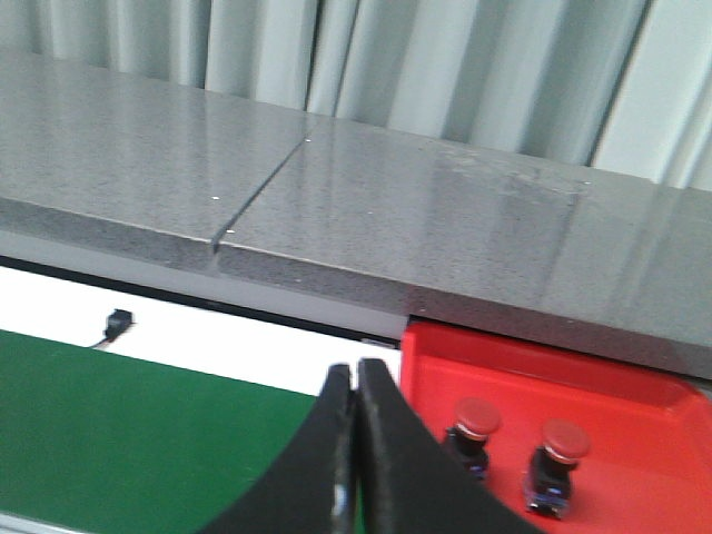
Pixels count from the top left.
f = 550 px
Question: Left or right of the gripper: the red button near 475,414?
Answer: Right

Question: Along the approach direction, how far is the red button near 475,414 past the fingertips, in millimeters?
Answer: 264 millimeters

